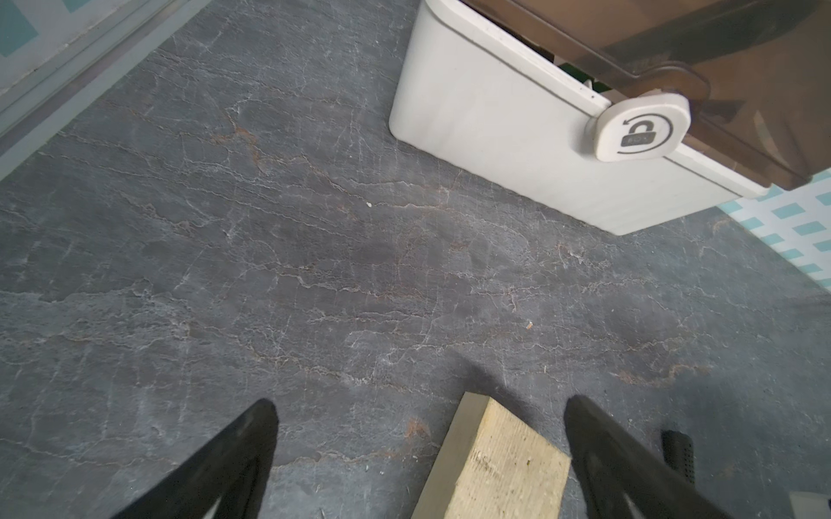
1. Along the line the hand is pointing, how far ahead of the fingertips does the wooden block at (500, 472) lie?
The wooden block at (500, 472) is 1.9 in ahead.
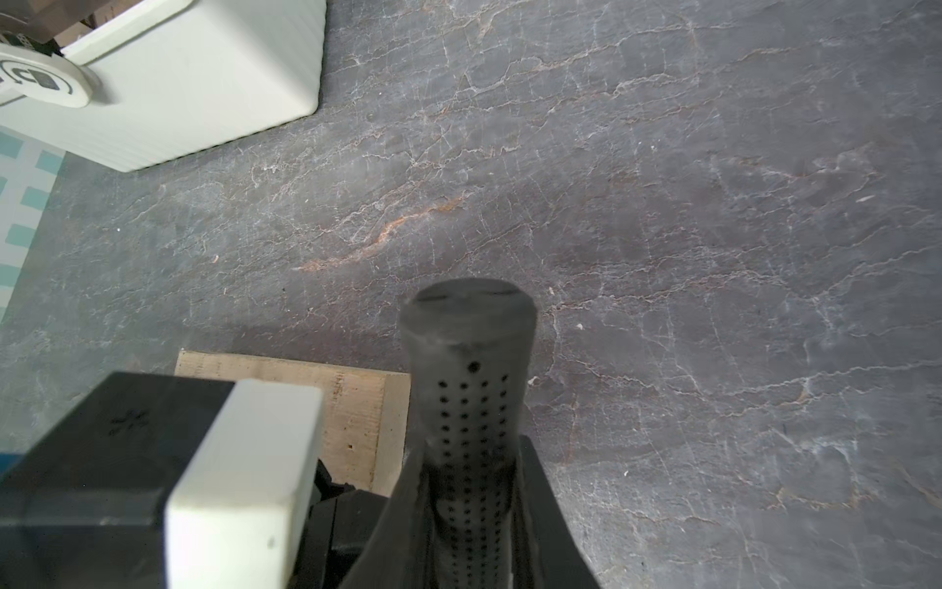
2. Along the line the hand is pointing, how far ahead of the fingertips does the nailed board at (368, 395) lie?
The nailed board at (368, 395) is 4.1 in ahead.
